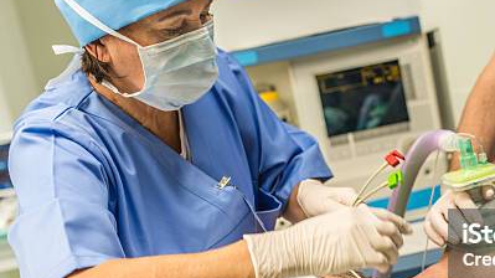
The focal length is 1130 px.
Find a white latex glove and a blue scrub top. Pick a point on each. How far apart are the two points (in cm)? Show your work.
White latex glove: at (328, 245), depth ≈ 147.7 cm
Blue scrub top: at (144, 179), depth ≈ 162.3 cm
Offset in the image plane ≈ 28.4 cm
Depth offset = 162.3 − 147.7 = 14.6 cm
Straight-line distance = √(offset in the image plane² + depth offset²) = √(28.4² + 14.6²) = 31.9 cm
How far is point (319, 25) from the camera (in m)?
2.57
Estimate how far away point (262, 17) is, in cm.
252.9
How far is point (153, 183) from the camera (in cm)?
163.1
